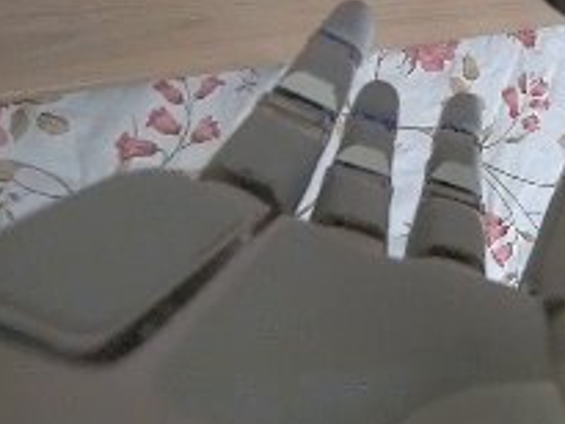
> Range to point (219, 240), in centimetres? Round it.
Approx. 8 centimetres.
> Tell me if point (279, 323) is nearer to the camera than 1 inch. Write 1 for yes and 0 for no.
0
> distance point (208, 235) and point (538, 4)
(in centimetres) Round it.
Approx. 54 centimetres.
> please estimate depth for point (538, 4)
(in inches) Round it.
Approx. 21 inches.
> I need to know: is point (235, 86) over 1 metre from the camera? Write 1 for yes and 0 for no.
0
